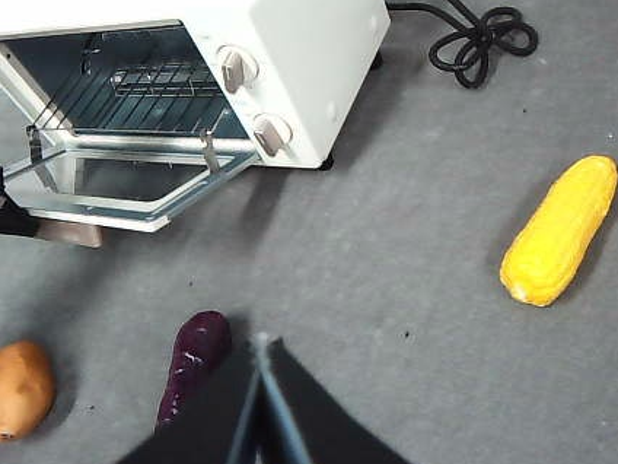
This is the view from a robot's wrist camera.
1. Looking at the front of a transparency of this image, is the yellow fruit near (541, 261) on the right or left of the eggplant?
right
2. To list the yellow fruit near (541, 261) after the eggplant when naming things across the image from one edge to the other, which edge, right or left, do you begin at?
left
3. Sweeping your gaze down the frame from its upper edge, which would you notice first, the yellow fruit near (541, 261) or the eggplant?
the yellow fruit
